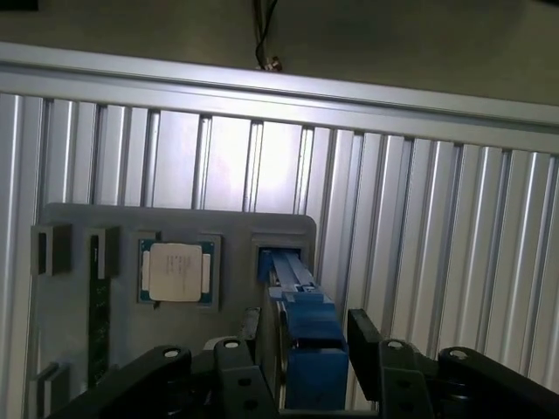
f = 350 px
> In terms of distance from the camera, does the surface at (441,86) exceed the surface at (291,88)?
[1] Yes
[2] No
[1]
> In terms of distance from the camera, does the surface at (541,72) exceed the surface at (43,245)?
[1] Yes
[2] No
[1]
> Depth reading at the surface at (38,51)?
[1] 13 cm
[2] 25 cm
[3] 7 cm
[4] 4 cm
[2]
